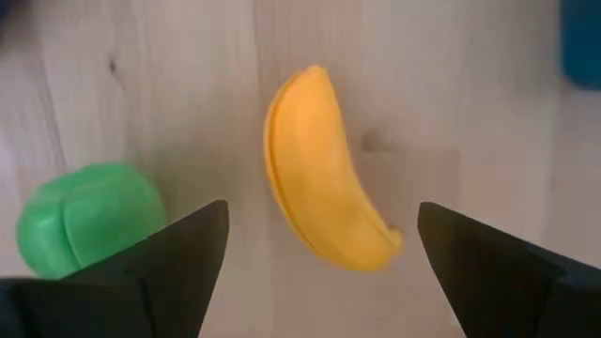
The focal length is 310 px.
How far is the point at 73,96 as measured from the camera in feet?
0.462

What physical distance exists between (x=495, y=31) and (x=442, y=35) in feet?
0.080

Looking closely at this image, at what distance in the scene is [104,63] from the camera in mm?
138

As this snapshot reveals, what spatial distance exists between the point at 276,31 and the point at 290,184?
0.070 meters

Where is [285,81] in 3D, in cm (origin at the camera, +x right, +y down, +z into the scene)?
(-0.6, -4.0, 14.1)

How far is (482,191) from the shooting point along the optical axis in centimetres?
15.4

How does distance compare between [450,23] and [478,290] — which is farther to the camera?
[450,23]

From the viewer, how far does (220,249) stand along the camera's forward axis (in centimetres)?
9.5

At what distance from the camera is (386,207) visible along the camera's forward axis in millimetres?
155

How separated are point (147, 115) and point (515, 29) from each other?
174 millimetres

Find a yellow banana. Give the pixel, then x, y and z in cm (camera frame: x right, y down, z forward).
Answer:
(319, 169), at (0.8, 0.0, 11.8)

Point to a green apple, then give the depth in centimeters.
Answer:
(89,216), 10.8 centimeters

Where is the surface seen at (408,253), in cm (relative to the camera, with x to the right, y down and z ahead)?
(5.8, 4.5, 16.1)

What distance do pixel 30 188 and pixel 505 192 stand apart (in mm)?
237

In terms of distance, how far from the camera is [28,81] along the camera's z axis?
0.139 m

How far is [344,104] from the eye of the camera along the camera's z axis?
0.473 feet

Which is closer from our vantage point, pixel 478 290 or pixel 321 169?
pixel 478 290

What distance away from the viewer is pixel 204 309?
0.282 ft

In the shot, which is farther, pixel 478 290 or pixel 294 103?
pixel 294 103
